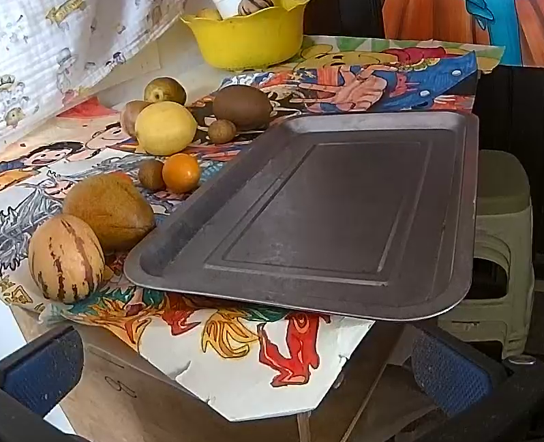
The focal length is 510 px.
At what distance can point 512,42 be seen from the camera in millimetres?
922

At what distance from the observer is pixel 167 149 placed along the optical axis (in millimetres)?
495

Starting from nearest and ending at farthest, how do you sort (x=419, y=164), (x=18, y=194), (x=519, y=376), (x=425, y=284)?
(x=519, y=376), (x=425, y=284), (x=419, y=164), (x=18, y=194)

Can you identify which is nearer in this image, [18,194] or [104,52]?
[18,194]

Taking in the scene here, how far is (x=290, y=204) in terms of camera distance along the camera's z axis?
0.376 metres

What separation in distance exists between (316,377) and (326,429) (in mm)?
332

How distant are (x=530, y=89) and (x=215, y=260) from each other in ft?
2.982

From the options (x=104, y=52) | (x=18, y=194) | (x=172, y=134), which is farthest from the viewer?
(x=104, y=52)

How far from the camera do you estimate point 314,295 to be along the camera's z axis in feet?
0.895

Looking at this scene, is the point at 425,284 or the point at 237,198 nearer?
the point at 425,284

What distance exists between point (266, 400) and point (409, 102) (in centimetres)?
40.5

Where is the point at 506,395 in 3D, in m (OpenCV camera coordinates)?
(0.039, 0.029, 0.075)

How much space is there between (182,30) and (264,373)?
2.414ft

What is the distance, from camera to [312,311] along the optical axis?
9.48 inches

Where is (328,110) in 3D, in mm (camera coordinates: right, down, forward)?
(64, -125, 567)

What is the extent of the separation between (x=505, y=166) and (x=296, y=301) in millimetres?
830

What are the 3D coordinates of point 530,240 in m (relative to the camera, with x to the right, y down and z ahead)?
(0.493, 0.039, 0.883)

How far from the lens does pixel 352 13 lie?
3.450ft

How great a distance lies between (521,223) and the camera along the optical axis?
0.852 m

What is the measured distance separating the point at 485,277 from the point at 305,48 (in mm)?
554

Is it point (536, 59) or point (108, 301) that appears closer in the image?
point (108, 301)

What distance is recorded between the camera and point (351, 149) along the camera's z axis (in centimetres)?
44.9

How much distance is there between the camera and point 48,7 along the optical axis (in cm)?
55.7
